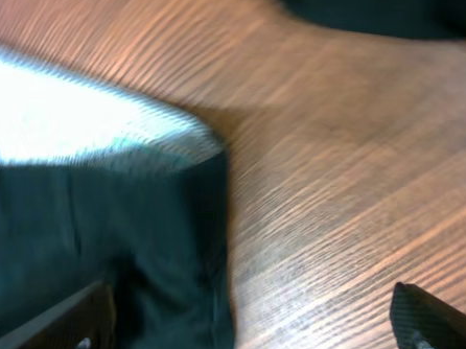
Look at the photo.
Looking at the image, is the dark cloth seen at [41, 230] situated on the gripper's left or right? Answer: left
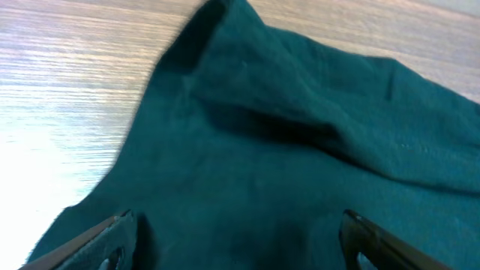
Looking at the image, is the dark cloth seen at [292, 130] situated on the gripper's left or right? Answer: right
